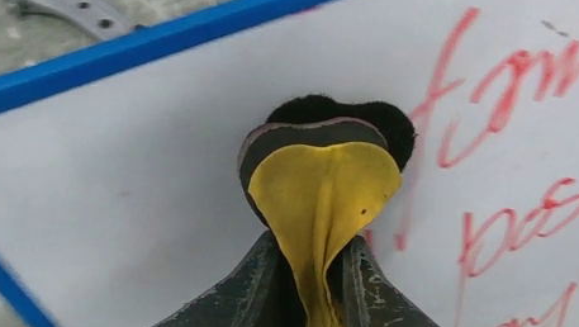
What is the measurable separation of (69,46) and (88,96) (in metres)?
0.262

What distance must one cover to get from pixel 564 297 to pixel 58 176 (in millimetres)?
199

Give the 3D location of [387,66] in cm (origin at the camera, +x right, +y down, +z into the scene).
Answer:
(2.4, -2.4, 13.3)

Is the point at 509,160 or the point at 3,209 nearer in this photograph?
the point at 3,209

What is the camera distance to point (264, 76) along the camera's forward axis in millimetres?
126

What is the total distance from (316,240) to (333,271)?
0.010 metres

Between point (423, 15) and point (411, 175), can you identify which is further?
point (411, 175)

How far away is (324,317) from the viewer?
130mm

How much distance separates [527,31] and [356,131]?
5.7 centimetres

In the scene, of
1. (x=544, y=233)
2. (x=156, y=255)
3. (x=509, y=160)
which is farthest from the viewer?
(x=544, y=233)

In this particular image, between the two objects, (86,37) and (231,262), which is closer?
(231,262)

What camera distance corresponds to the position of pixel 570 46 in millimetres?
147

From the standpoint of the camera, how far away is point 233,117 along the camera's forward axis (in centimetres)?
12.9

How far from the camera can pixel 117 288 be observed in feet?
0.474

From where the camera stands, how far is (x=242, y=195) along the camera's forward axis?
0.142 m

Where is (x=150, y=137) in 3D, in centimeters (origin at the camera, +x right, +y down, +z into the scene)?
(-3.1, -0.6, 12.6)

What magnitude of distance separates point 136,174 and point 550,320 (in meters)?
0.188

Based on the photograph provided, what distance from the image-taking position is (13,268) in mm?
132

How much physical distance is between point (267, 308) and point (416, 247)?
88 millimetres

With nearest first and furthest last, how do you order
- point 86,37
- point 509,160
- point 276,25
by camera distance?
point 276,25 → point 509,160 → point 86,37

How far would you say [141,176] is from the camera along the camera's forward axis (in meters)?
0.131

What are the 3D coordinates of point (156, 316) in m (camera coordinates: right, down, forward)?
(-0.036, 0.042, 0.154)

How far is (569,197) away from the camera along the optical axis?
7.23 inches
